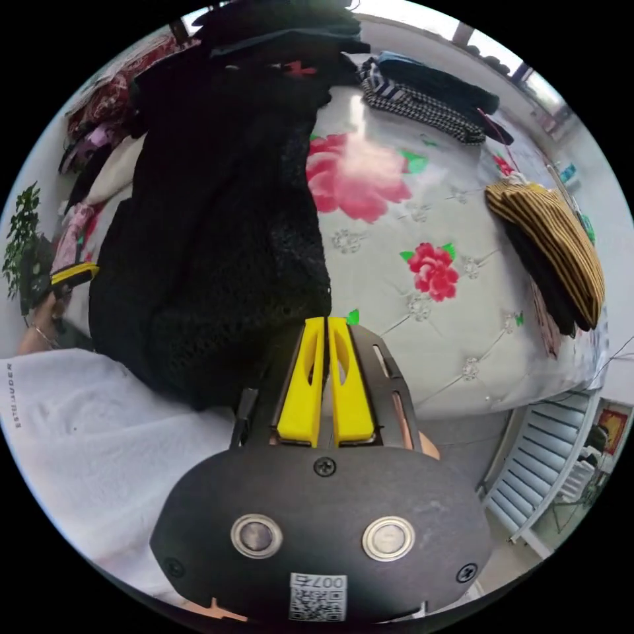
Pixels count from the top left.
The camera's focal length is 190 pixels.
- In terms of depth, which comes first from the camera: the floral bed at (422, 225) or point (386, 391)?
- Point (386, 391).
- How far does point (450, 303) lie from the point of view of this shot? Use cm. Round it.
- 22 centimeters.
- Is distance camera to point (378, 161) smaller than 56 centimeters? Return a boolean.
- True
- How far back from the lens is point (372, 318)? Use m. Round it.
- 0.22 meters.
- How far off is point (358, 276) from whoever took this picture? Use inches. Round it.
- 9 inches.
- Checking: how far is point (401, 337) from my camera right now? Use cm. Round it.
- 22 centimeters.
